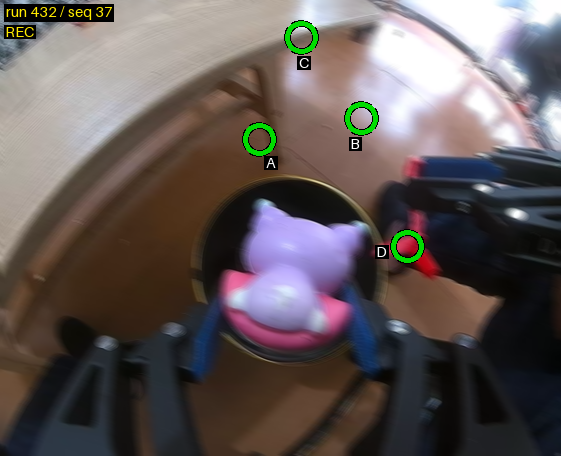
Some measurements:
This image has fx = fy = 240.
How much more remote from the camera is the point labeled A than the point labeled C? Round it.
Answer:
0.48 metres.
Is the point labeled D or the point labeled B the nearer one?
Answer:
The point labeled D.
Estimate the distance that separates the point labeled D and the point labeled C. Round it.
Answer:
0.20 metres.
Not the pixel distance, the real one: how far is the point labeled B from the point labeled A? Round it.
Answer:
0.39 metres.
